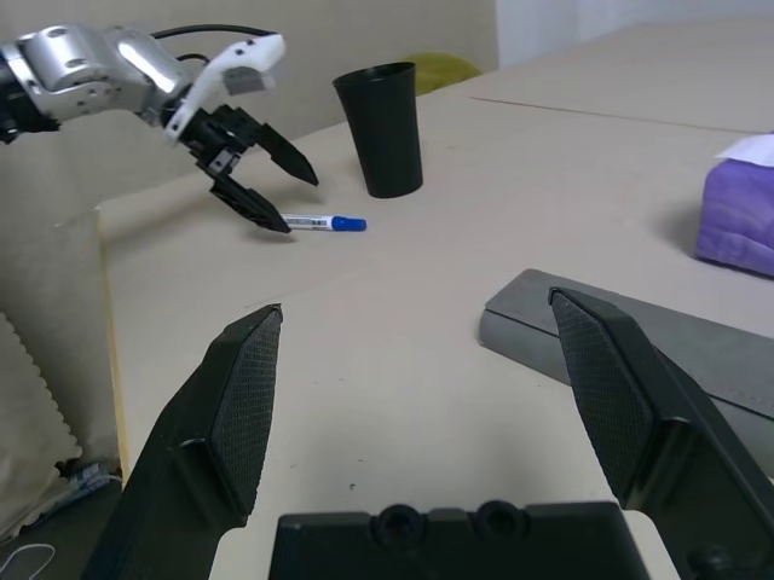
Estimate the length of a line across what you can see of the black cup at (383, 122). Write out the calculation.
Physical size ≈ 13.5 cm
Opposite edges: (372, 68), (398, 196)
Size in the image = √((398 - 372)² + (196 - 68)²) = 131 px
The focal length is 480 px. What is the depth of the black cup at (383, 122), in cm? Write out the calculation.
Distance = focal length × physical size / size in the image = 480 × 13.5 / 131 = 49.5 cm
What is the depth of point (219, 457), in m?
0.09
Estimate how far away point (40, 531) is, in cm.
105.8
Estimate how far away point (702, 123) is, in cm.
53.5
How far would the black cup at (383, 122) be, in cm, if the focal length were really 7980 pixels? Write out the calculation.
Distance = focal length × physical size / size in the image = 7980 × 13.5 / 131 = 822.4 cm
